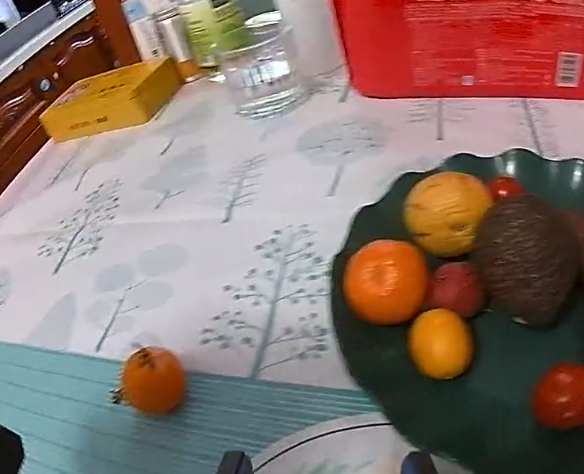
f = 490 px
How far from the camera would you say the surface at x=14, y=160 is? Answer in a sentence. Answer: In camera coordinates, the surface at x=14, y=160 has a depth of 136 cm.
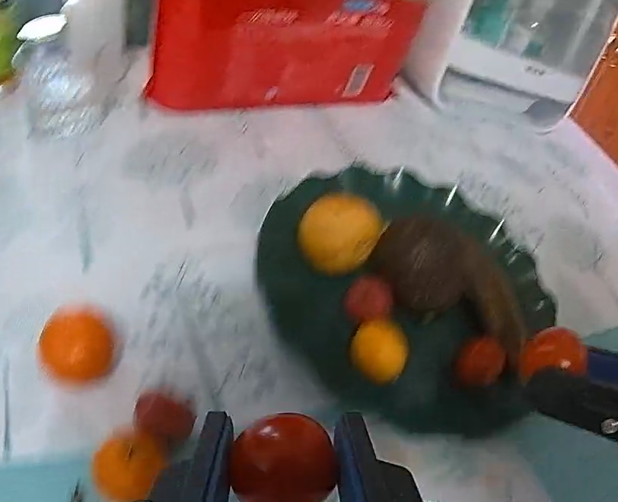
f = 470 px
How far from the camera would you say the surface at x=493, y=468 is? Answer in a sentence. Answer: In camera coordinates, the surface at x=493, y=468 has a depth of 27 cm.
